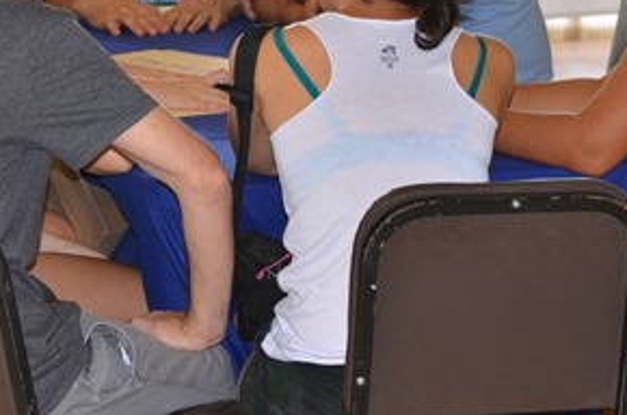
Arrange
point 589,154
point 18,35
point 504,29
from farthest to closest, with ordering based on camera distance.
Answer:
point 504,29
point 589,154
point 18,35

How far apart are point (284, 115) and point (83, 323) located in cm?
37

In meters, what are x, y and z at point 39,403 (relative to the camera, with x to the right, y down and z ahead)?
(-0.33, 0.24, 2.50)

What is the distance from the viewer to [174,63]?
347cm

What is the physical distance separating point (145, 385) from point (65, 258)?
24.7 inches

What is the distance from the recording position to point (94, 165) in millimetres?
2772

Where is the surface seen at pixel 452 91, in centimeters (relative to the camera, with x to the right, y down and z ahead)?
(18, -15, 266)

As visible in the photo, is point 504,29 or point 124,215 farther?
point 504,29

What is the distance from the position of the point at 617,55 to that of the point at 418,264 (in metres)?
2.19

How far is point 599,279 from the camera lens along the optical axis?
2475 millimetres

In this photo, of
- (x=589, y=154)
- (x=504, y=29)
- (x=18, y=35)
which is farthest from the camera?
(x=504, y=29)

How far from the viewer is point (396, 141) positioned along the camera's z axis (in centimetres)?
262

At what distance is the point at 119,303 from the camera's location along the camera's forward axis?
3166 millimetres

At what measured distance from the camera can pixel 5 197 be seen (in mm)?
2487

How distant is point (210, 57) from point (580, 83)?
675 mm

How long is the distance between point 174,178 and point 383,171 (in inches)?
10.7

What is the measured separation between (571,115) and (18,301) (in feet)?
2.93

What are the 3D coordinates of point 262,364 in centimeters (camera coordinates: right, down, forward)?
(-7, 21, 274)

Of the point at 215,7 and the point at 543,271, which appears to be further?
the point at 215,7

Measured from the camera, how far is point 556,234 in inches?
95.3

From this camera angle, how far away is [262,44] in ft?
8.84

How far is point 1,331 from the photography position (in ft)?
7.70

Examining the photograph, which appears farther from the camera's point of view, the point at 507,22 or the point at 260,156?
the point at 507,22
